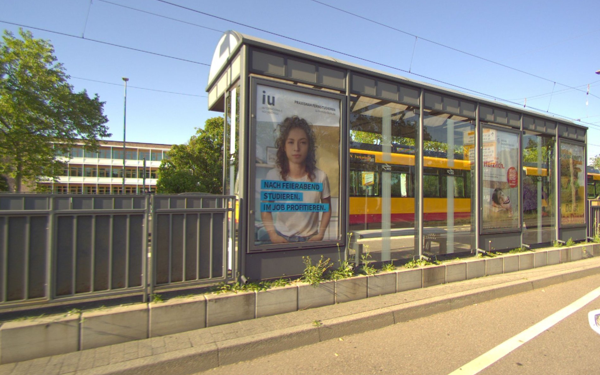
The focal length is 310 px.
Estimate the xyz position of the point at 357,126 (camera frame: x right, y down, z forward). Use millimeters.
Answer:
(1180, -1205, 6450)

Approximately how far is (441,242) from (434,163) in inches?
380

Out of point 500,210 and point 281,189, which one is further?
point 500,210

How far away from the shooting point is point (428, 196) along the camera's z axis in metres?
13.7

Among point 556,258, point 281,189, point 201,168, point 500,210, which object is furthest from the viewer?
point 201,168

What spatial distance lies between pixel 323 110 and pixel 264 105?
0.79m

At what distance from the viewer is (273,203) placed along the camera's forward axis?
3.57 metres

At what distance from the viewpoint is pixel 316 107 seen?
12.5 ft

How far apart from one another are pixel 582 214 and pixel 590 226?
1.56 feet

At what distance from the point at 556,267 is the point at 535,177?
1751mm

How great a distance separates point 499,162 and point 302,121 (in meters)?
4.15

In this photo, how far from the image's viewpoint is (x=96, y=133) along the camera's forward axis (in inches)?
1008

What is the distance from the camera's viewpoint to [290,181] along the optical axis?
3.70 meters

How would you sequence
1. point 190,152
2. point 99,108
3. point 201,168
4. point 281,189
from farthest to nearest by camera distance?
point 201,168 > point 190,152 > point 99,108 > point 281,189

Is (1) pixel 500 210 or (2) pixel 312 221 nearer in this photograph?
(2) pixel 312 221

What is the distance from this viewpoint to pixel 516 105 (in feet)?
21.2

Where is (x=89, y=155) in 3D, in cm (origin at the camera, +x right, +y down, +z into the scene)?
(-4815, -705, 7157)

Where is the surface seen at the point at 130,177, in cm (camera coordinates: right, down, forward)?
(-3991, -227, 7368)

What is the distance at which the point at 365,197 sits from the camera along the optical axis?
39.6ft

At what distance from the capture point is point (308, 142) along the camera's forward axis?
12.6 ft

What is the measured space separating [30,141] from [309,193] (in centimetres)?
2494

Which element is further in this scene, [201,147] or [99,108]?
[201,147]

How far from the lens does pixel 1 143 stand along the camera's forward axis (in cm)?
1967
